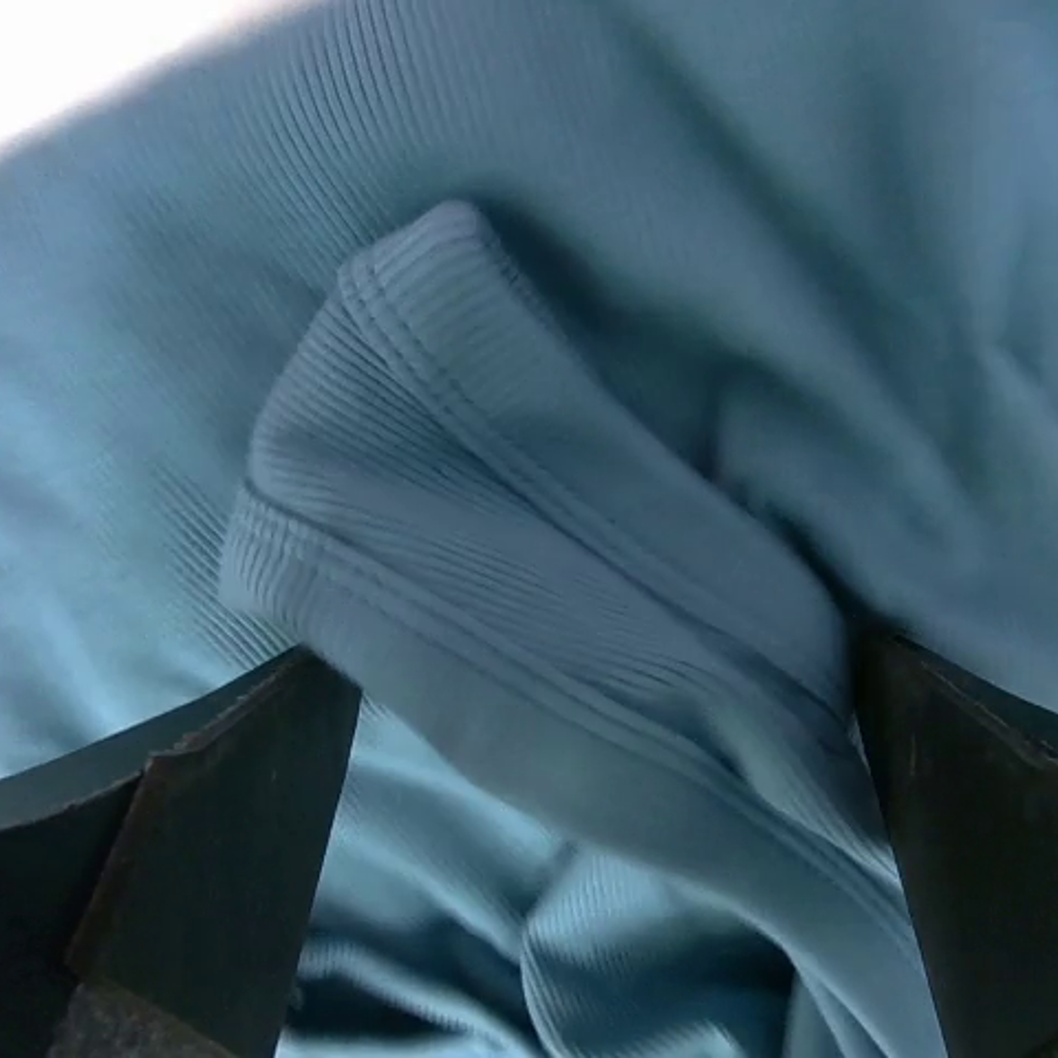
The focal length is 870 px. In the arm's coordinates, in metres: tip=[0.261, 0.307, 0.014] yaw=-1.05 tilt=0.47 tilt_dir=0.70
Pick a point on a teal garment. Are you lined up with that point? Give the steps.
Teal garment: at (534, 358)
Where the gripper would land: (604, 651)
Gap right in the picture ≈ -0.007 m
Gap up in the picture ≈ 0.054 m
Picture right, in the arm's axes = (cos(yaw), sin(yaw)) = (cos(-1.05), sin(-1.05)) = (0.498, -0.867)
Picture up, in the arm's axes = (-sin(yaw), cos(yaw)) = (0.867, 0.498)
Move = gap right × picture right + gap up × picture up = -0.007 × (0.498, -0.867) + 0.054 × (0.867, 0.498) = (0.043, 0.033) m
Target = tip + move = (0.261, 0.307) + (0.043, 0.033) = (0.304, 0.340) m
Length of the move = √(0.043² + 0.033²) = 0.054 m
Lined up (within 0.02 m)? 0.054 ≥ 0.02, so no
